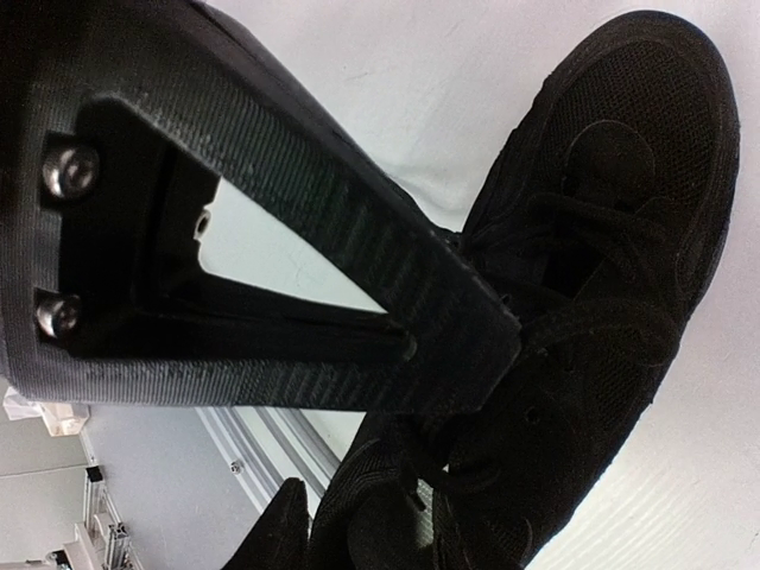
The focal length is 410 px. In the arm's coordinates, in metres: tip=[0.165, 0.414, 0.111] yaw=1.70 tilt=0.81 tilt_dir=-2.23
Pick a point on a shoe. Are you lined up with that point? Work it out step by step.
Shoe: pixel (597, 225)
Spot straight below the gripper: (410, 473)
Offset right in the image ≈ 0.048 m
Offset up in the image ≈ 0.068 m
Image right, in the arm's axes = (cos(yaw), sin(yaw)) = (cos(1.70), sin(1.70)) = (-0.129, 0.992)
Image up, in the arm's axes = (-sin(yaw), cos(yaw)) = (-0.992, -0.129)
Move = offset right × image right + offset up × image up = 0.048 × (-0.129, 0.992) + 0.068 × (-0.992, -0.129) = (-0.074, 0.039) m
Target = tip + move = (0.165, 0.414) + (-0.074, 0.039) = (0.091, 0.453) m
Length of the move = √((-0.074)² + 0.039²) = 0.084 m
Lined up (within 0.02 m)? 0.084 ≥ 0.02, so no
